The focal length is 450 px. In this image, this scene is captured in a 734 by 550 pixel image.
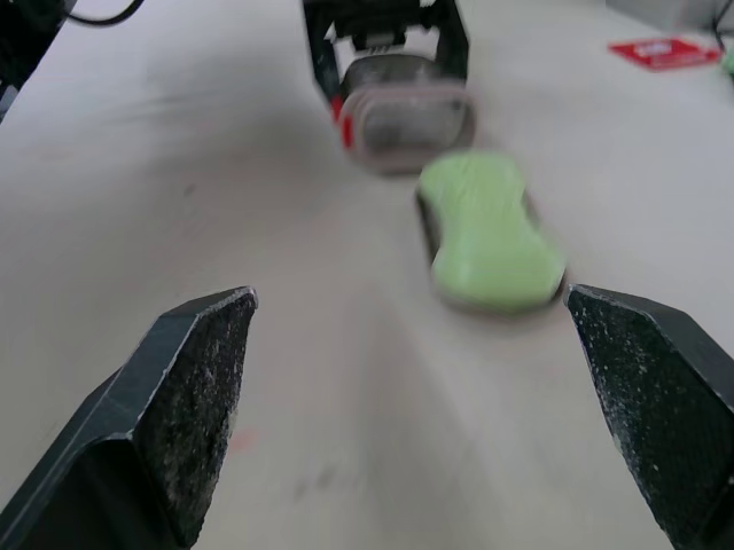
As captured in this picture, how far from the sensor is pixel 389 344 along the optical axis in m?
0.17

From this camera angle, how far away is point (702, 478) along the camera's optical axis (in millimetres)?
61

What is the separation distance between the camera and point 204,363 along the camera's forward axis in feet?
0.24

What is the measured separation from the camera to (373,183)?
252 mm

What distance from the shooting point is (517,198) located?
0.628 feet

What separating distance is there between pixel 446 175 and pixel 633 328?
13.8cm

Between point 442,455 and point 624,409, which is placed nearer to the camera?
point 624,409

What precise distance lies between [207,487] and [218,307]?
0.099 feet

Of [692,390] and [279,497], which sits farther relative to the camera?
[279,497]

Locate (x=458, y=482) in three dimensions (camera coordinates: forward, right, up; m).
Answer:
(0.131, 0.026, -0.061)

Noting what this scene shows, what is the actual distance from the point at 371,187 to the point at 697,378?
0.666 feet

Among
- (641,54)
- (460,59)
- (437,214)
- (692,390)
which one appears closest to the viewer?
(692,390)

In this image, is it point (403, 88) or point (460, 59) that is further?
point (460, 59)

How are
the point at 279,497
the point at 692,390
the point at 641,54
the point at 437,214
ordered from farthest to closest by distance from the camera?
the point at 641,54 > the point at 437,214 > the point at 279,497 > the point at 692,390

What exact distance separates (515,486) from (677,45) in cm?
46.9

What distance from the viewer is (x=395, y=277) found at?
0.640 feet

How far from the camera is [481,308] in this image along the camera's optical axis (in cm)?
18.2

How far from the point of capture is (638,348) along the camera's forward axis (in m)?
0.08

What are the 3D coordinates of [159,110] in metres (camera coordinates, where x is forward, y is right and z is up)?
(0.321, -0.151, 0.119)

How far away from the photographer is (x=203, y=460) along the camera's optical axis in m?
0.07

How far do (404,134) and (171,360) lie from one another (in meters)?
0.20

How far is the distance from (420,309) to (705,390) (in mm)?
124

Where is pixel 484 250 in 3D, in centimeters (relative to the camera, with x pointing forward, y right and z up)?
(16.8, 4.3, 0.9)
